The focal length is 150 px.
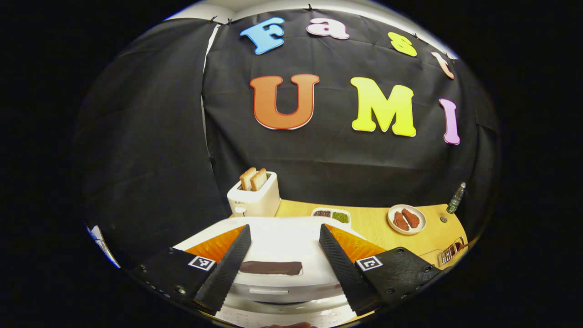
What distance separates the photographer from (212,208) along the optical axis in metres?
0.73

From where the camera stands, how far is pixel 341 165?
2.148 feet

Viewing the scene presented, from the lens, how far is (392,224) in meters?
0.41

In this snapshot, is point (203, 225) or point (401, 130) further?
point (203, 225)

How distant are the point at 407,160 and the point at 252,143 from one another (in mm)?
792

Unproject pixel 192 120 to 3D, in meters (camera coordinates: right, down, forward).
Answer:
(-0.477, -0.251, 0.555)

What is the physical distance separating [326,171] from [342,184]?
114mm

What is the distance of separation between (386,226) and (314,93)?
70.0cm

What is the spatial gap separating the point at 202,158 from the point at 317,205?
2.042ft

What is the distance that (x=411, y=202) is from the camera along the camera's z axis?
2.056 feet

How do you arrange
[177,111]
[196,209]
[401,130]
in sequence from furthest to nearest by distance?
[196,209] → [401,130] → [177,111]

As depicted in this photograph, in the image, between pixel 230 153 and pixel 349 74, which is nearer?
pixel 349 74

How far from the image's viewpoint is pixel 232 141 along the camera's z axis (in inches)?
26.82

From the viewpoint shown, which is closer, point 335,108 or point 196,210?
point 335,108

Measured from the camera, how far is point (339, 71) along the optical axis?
50.4 cm

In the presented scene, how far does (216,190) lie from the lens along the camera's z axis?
2.452 ft

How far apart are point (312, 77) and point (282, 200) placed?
2.176 ft

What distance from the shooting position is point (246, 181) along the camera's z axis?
458 mm

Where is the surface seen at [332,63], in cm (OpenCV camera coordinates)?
(18.9, -53.8, 49.2)

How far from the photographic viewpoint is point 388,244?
33.9 cm

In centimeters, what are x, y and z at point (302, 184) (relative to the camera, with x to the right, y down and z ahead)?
(5.7, 10.4, 72.3)

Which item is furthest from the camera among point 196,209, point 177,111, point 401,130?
point 196,209

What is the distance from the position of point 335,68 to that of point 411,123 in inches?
18.81
